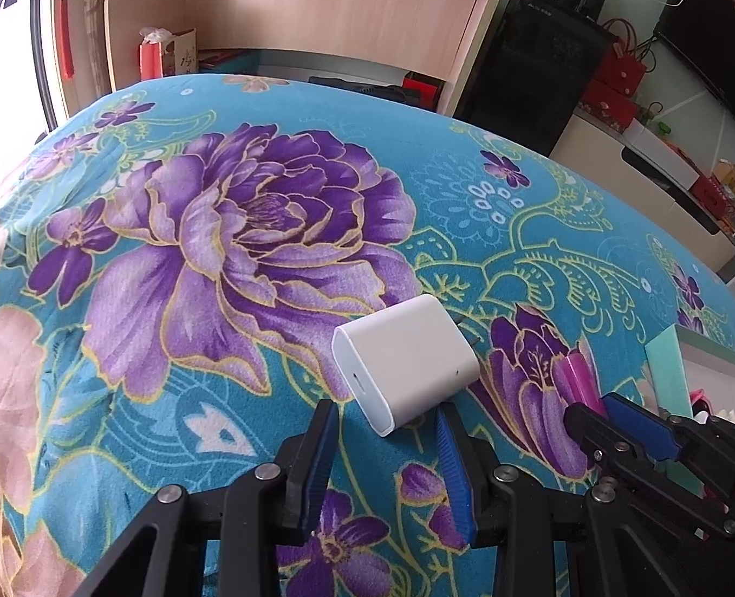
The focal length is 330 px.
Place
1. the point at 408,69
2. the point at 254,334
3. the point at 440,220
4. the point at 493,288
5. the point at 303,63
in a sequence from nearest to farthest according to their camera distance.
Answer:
the point at 254,334 < the point at 493,288 < the point at 440,220 < the point at 408,69 < the point at 303,63

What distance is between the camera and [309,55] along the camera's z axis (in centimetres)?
122.0

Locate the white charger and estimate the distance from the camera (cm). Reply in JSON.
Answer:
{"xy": [404, 363], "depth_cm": 11.5}

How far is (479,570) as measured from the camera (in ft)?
0.295

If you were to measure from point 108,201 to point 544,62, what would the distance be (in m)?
1.186

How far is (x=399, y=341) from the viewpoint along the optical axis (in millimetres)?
120

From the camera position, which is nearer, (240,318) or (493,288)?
(240,318)

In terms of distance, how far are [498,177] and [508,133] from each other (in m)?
1.009

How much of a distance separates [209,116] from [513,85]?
1051 millimetres

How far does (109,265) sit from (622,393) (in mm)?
299

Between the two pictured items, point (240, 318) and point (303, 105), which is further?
point (303, 105)

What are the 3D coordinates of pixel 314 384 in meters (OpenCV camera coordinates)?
(-0.021, 0.033, 0.126)

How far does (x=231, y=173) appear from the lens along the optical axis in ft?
0.628

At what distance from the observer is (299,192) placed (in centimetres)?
19.0

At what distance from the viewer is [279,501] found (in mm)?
66

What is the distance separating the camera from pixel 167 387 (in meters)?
0.112

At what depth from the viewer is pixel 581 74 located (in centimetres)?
74.2

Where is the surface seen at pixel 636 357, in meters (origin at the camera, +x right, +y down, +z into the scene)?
(0.183, 0.037, 0.169)
